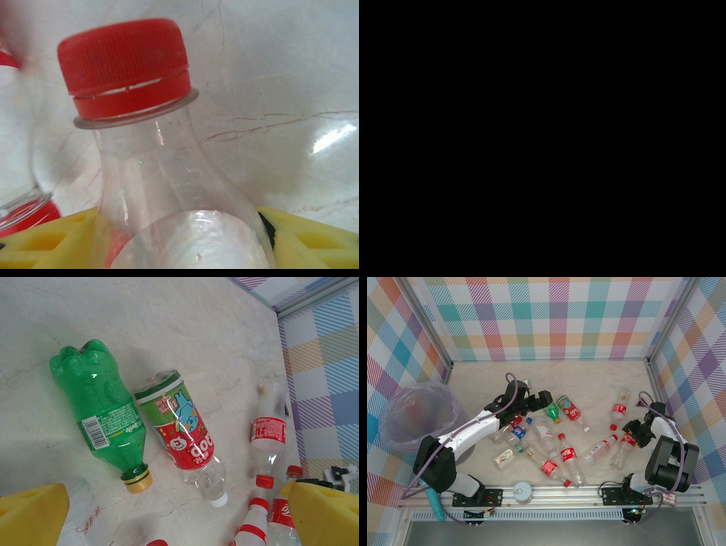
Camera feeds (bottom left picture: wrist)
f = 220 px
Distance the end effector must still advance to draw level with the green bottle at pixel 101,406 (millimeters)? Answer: 118 mm along the approach axis.
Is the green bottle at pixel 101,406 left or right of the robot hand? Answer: Left!
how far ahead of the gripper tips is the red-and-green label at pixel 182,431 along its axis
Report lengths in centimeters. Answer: The red-and-green label at pixel 182,431: 15.4 cm.
